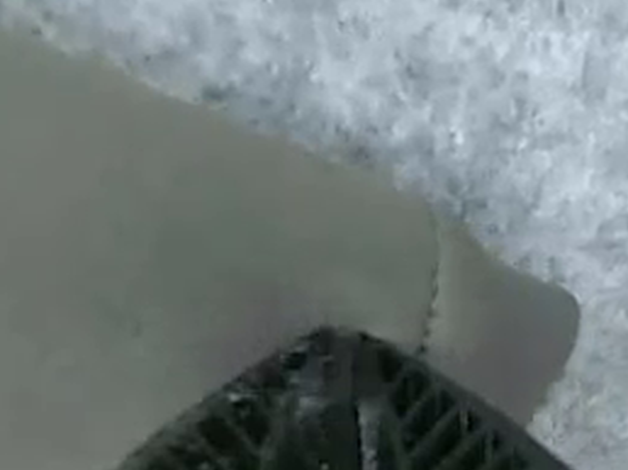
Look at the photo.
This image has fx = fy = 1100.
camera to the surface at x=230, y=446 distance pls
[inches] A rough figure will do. It's roughly 5 in from the lens.
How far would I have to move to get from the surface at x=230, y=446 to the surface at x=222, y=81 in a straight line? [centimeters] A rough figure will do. Around 4 cm, point to point.
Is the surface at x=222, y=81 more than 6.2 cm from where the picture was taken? Yes.
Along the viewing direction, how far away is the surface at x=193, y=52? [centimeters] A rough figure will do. Roughly 13 cm.
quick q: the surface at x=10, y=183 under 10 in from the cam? Yes.
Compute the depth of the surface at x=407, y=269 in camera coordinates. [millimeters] The surface at x=407, y=269 sits about 133 mm away.
